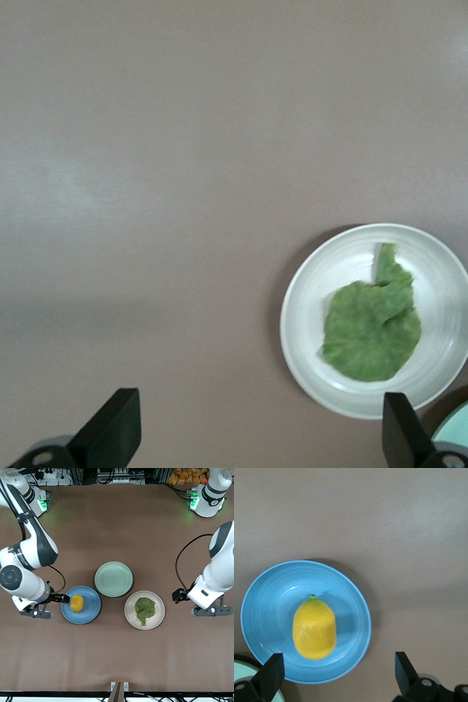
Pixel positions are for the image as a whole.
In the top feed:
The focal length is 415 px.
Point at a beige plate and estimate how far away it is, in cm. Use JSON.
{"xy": [445, 284], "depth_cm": 42.1}
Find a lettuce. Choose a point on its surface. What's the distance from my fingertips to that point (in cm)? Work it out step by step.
Where the fingertips would meet: pixel (261, 411), depth: about 16.4 cm
Lettuce: pixel (372, 326), depth: about 41.6 cm
Ahead = object depth - fingertip depth = 41.6 - 16.4 = 25.2 cm
Right of the fingertips: about 9.5 cm
Down from the fingertips: about 1.0 cm
Total distance = sqrt(ahead^2 + right^2 + down^2) = sqrt(25.2^2 + 9.5^2 + 1.0^2) = 26.9 cm
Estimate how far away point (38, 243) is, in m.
0.39
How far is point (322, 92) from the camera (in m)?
0.41
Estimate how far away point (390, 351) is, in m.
0.42
